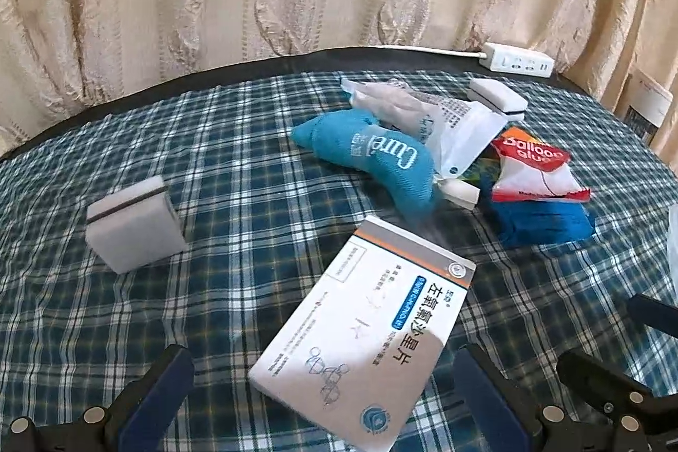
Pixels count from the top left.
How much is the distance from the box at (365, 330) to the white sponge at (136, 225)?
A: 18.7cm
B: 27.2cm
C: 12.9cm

C

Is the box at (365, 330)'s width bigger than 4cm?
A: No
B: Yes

B

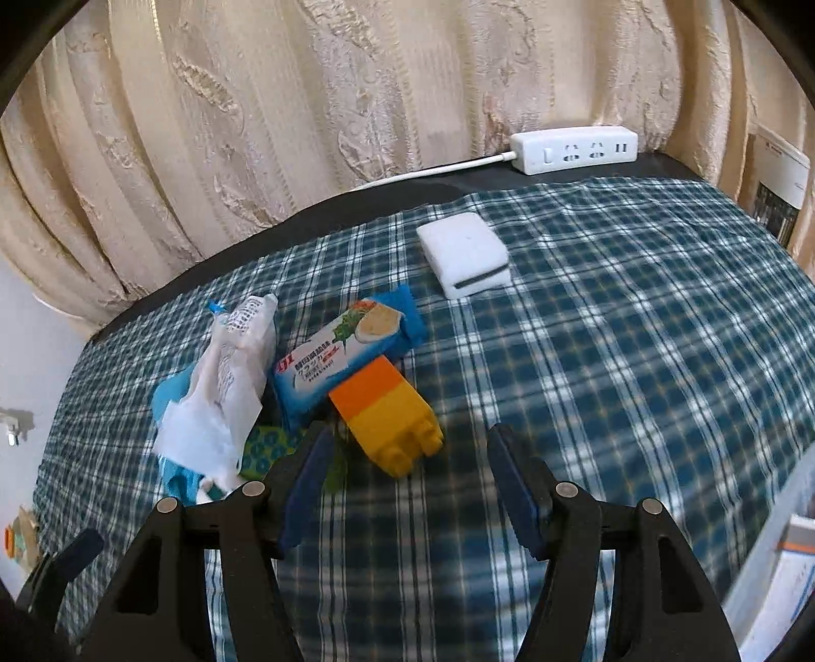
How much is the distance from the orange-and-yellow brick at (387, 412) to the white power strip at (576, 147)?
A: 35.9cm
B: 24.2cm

A

